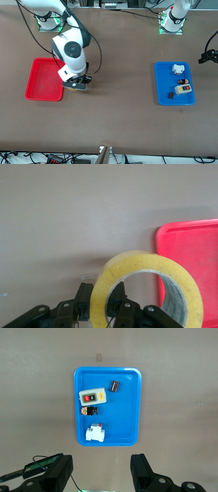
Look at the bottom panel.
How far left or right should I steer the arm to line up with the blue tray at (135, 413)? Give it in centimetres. right: 11.6 centimetres
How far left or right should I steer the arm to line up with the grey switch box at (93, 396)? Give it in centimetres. left: 5.4 centimetres
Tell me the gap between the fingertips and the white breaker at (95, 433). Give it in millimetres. 397 millimetres
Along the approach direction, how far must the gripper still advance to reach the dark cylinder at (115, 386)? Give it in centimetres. 37.3 centimetres
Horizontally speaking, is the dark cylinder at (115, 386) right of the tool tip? yes
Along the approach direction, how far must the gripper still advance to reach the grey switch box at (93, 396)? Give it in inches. 13.5 inches
